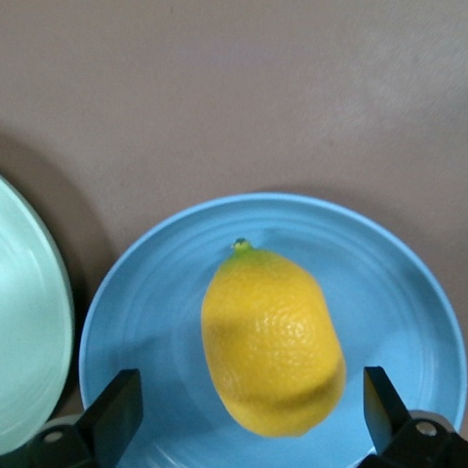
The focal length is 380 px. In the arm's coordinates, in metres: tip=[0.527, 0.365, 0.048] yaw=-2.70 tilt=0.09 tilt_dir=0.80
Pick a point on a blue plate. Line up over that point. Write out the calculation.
Blue plate: at (394, 319)
Spot straight below the gripper: (253, 372)
Gap right in the picture ≈ 0.068 m
Gap up in the picture ≈ 0.011 m
Picture right, in the arm's axes = (cos(yaw), sin(yaw)) = (cos(-2.70), sin(-2.70)) = (-0.904, -0.427)
Picture up, in the arm's axes = (-sin(yaw), cos(yaw)) = (0.427, -0.904)
Move = gap right × picture right + gap up × picture up = 0.068 × (-0.904, -0.427) + 0.011 × (0.427, -0.904) = (-0.057, -0.039) m
Goal = tip + move = (0.527, 0.365) + (-0.057, -0.039) = (0.470, 0.326) m
Distance to move = √((-0.057)² + (-0.039)²) = 0.069 m
Already lined up (within 0.02 m)? 0.069 ≥ 0.02, so no
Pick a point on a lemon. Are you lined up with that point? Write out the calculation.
Lemon: at (270, 341)
Spot straight below the gripper: (253, 372)
Gap right in the picture ≈ 0.008 m
Gap up in the picture ≈ 0.019 m
Picture right, in the arm's axes = (cos(yaw), sin(yaw)) = (cos(-2.70), sin(-2.70)) = (-0.904, -0.427)
Picture up, in the arm's axes = (-sin(yaw), cos(yaw)) = (0.427, -0.904)
Move = gap right × picture right + gap up × picture up = 0.008 × (-0.904, -0.427) + 0.019 × (0.427, -0.904) = (0.001, -0.021) m
Goal = tip + move = (0.527, 0.365) + (0.001, -0.021) = (0.528, 0.344) m
Distance to move = √(0.001² + (-0.021)²) = 0.021 m
Lined up (within 0.02 m)? 0.021 ≥ 0.02, so no
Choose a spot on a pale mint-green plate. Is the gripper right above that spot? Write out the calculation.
Pale mint-green plate: at (19, 312)
Spot straight below the gripper: (253, 372)
Gap right in the picture ≈ -0.135 m
Gap up in the picture ≈ 0.013 m
Picture right, in the arm's axes = (cos(yaw), sin(yaw)) = (cos(-2.70), sin(-2.70)) = (-0.904, -0.427)
Picture up, in the arm's axes = (-sin(yaw), cos(yaw)) = (0.427, -0.904)
Move = gap right × picture right + gap up × picture up = -0.135 × (-0.904, -0.427) + 0.013 × (0.427, -0.904) = (0.128, 0.046) m
Goal = tip + move = (0.527, 0.365) + (0.128, 0.046) = (0.655, 0.411) m
Distance to move = √(0.128² + 0.046²) = 0.136 m
Lined up (within 0.02 m)? 0.136 ≥ 0.02, so no
